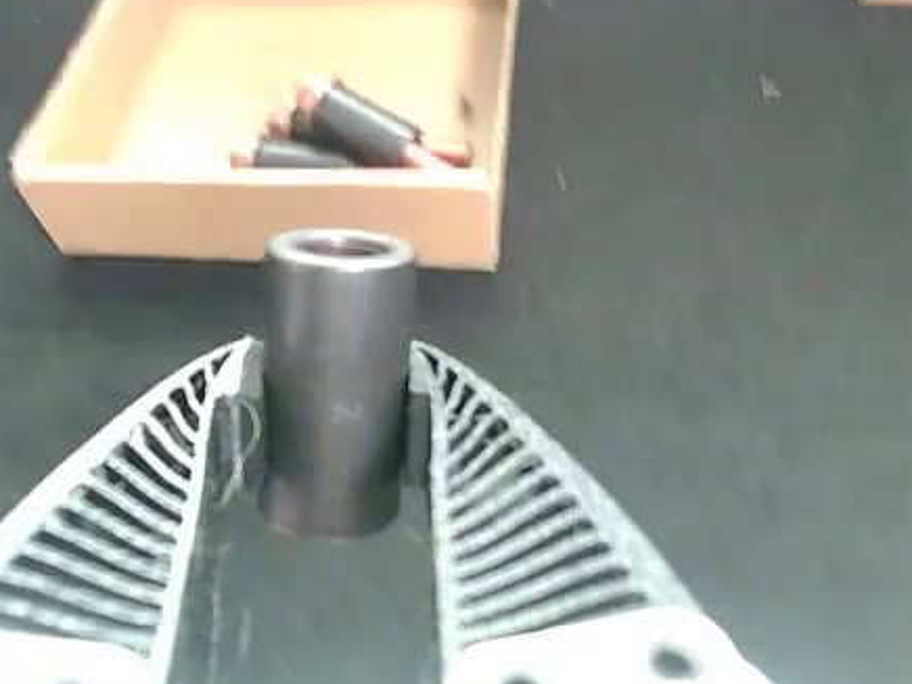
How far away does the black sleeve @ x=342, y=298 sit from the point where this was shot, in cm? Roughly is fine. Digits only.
11
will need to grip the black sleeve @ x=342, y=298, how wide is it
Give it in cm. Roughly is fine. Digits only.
2
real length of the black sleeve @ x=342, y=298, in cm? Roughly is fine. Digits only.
4
